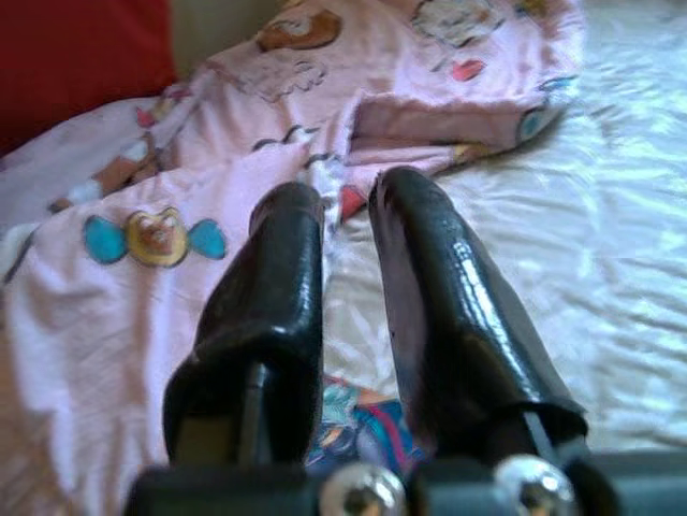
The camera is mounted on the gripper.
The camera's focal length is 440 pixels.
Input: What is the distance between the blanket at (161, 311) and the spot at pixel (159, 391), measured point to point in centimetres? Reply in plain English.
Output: approx 7.7 centimeters
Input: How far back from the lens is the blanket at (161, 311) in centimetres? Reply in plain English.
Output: Close to 40.8 centimeters.
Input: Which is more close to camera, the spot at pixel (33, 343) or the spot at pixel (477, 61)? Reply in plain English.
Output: Closer: the spot at pixel (33, 343)
